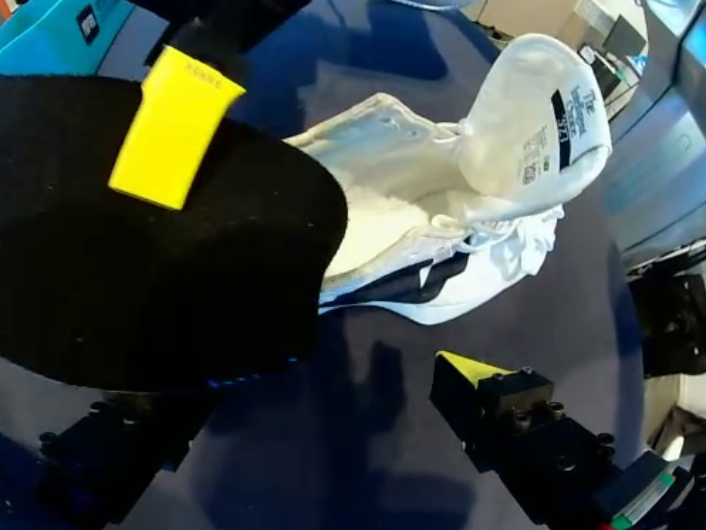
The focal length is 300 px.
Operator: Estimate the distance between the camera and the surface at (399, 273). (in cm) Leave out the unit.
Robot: 15
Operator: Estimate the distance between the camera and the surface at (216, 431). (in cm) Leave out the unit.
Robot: 17
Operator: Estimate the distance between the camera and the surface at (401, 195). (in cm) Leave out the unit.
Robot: 20
